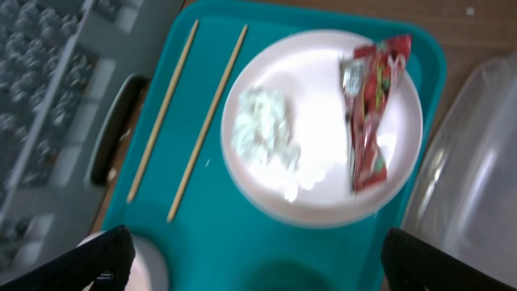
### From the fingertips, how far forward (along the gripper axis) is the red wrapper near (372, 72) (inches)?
6.1 inches

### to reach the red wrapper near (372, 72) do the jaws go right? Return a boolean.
true

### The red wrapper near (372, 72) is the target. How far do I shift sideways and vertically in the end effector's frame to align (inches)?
3.8 inches to the right, 1.4 inches up

